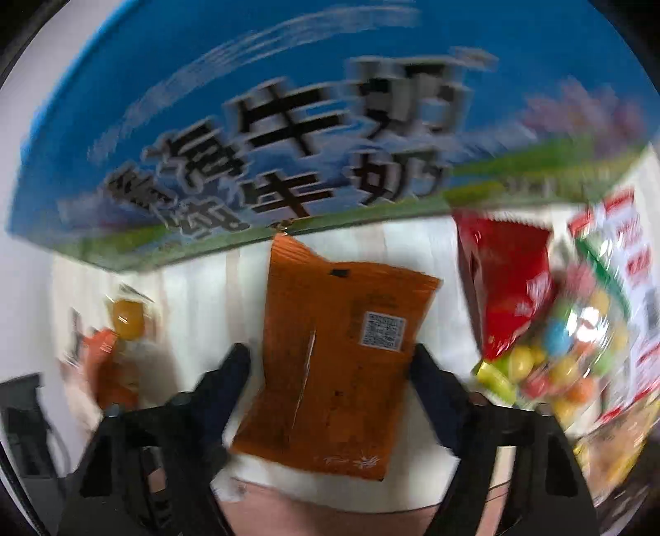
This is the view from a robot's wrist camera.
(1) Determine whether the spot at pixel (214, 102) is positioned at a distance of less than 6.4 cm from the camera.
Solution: yes
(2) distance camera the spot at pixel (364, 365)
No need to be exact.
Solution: 10 cm
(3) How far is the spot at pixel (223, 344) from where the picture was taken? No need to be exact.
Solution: 13 cm
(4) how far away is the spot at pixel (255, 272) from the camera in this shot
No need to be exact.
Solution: 13 cm
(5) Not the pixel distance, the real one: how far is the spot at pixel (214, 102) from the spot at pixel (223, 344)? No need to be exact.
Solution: 12 cm
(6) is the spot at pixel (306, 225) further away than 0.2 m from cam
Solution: no
